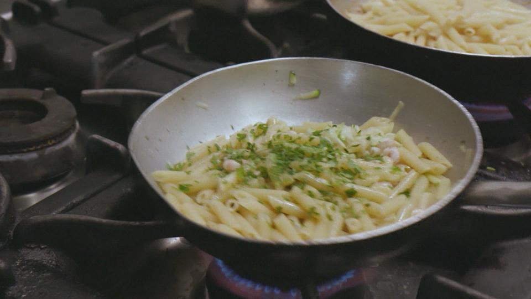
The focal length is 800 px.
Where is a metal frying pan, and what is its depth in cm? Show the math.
Location: (333, 105)
Edges: (131, 147), (479, 144)
Size in pixels = sqrt((479 - 131)^2 + (147 - 144)^2) = 348 px
Physical size ≈ 31.0 cm
Distance = focal length * physical size / size in pixels = 800 * 31.0 / 348 = 71.3 cm
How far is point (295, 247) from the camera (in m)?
0.516
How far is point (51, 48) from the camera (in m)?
0.907
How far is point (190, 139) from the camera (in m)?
0.716
